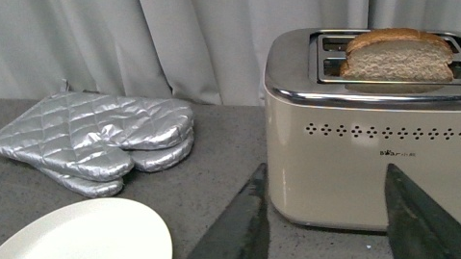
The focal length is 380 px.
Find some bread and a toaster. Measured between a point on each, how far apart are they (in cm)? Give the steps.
Bread: at (388, 54), depth ≈ 33.2 cm
Toaster: at (337, 130), depth ≈ 33.8 cm
Gap across the image ≈ 7.9 cm
Depth gap = 33.8 - 33.2 = 0.6 cm
Distance = sqrt(gap across the image^2 + depth gap^2) = sqrt(7.9^2 + 0.6^2) = 7.9 cm
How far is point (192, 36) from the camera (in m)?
0.574
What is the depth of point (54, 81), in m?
0.629
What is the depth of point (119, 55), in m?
0.592
